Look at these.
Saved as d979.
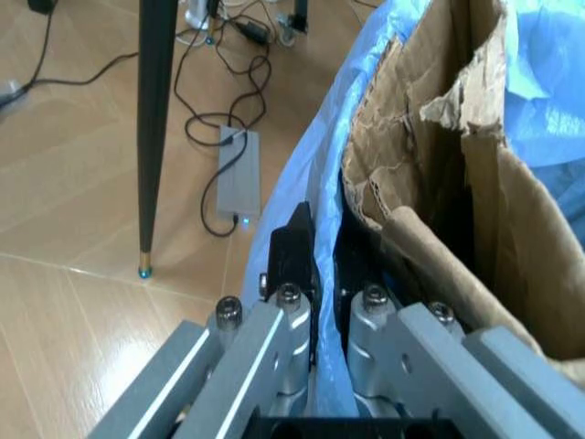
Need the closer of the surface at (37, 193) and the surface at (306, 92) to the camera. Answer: The surface at (37, 193)
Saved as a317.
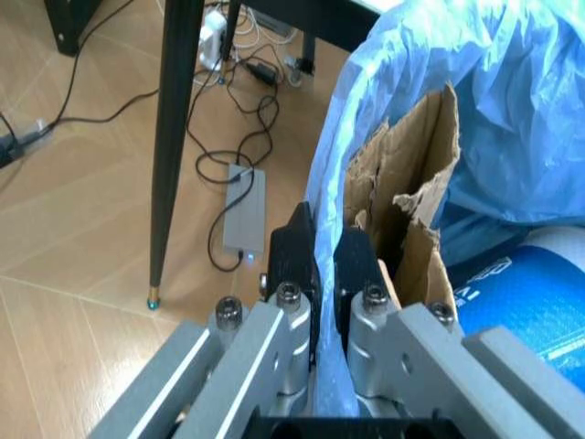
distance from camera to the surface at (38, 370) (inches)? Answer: About 28 inches
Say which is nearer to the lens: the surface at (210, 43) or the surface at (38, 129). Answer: The surface at (38, 129)
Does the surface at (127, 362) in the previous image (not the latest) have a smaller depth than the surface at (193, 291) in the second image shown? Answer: Yep
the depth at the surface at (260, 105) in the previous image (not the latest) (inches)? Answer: About 46 inches
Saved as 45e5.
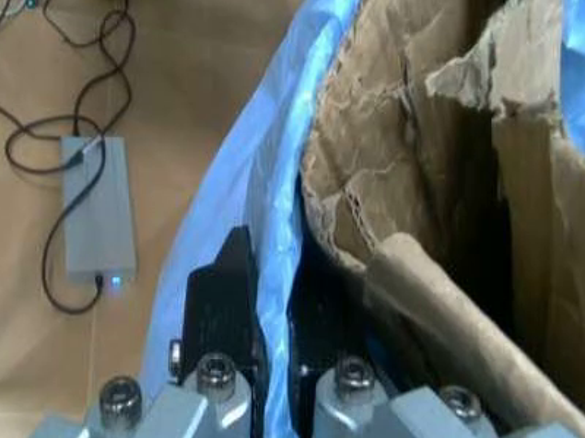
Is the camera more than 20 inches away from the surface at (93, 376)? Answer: Yep
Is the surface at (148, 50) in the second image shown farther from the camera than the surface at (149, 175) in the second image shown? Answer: Yep
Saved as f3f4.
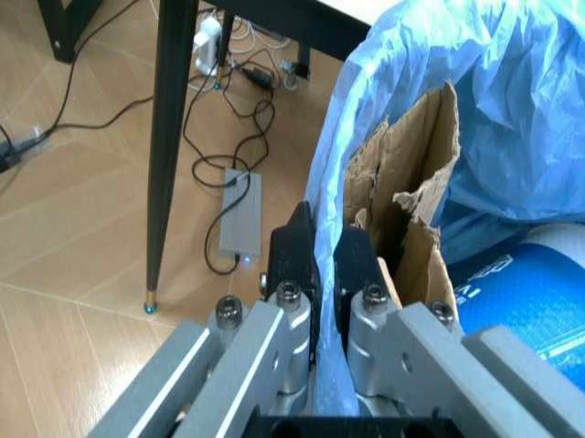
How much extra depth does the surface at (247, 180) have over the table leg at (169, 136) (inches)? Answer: About 24 inches
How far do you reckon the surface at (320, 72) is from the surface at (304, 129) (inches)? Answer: About 14 inches
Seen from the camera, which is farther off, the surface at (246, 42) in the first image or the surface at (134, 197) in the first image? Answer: The surface at (246, 42) in the first image
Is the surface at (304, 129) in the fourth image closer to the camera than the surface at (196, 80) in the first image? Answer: Nope
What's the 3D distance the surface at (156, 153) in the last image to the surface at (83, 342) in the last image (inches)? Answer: About 20 inches
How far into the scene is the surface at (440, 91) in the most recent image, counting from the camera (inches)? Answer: About 6 inches
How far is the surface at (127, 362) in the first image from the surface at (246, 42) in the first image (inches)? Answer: About 41 inches
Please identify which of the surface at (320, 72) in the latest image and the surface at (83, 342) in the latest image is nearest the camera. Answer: The surface at (83, 342) in the latest image
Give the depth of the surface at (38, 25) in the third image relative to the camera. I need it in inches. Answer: About 45 inches
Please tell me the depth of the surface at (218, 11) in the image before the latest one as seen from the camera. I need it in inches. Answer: About 55 inches
